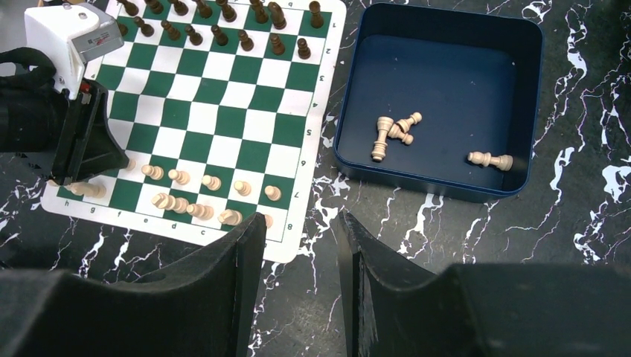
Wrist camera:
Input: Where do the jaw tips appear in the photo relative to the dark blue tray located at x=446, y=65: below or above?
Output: below
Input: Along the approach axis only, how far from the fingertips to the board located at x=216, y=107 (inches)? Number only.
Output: 9.7
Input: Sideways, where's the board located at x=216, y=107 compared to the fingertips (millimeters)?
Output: left: 113
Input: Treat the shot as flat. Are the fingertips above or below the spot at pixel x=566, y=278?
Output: above
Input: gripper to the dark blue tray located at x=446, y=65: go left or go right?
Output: right
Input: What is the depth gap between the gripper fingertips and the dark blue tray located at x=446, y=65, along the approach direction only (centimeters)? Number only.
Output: 26.4
